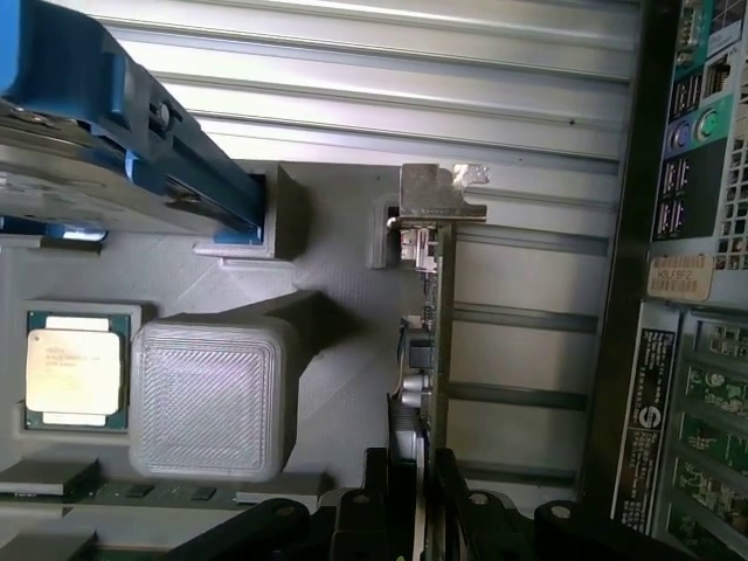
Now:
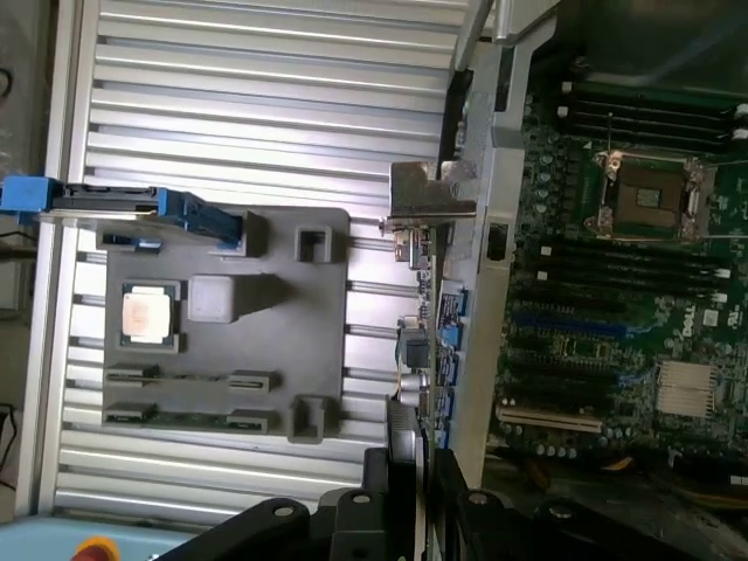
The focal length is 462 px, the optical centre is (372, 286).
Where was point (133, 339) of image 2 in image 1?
[49, 419]
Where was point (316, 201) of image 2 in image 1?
[397, 157]
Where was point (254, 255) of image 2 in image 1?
[285, 255]
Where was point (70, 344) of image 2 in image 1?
out of view
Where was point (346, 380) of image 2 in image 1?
hidden
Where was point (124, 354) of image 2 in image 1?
[30, 447]
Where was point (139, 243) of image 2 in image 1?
[64, 233]
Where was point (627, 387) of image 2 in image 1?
out of view
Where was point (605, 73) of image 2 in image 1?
out of view
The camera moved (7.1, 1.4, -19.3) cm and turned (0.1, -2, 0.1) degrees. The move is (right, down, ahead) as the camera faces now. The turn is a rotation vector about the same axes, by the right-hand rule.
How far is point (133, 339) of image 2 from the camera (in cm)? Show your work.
Match in image 1: (49, 419)
Lens distortion: small
Without the rotation = (49, 419) rotated by (-0.1, 2, -0.1) degrees = (73, 417)
Parallax in y = 417 − 339 = 78 px
Pixels from centre = 417 − 286 = 131 px
Depth = (focal length × move down − pixels from centre × move ahead) / parallax = (462 × 1.4 − 131 × (-19.3)) / 78 = (646.8 − (-2528.3)) / 78 = 3175.1 / 78 = 40.7 cm
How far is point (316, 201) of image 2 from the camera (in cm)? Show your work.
Match in image 1: (397, 157)
Lens distortion: small
Without the rotation = (397, 157) rotated by (-0.1, 2, -0.1) degrees = (413, 157)
Parallax in x = 413 − 316 = 97 px
Pixels from centre = 413 − 372 = 41 px
Depth = (focal length × move right − pixels from centre × move ahead) / parallax = (462 × 7.1 − 41 × (-19.3)) / 97 = (3280.2 − (-791.3)) / 97 = 4071.5 / 97 = 42.0 cm
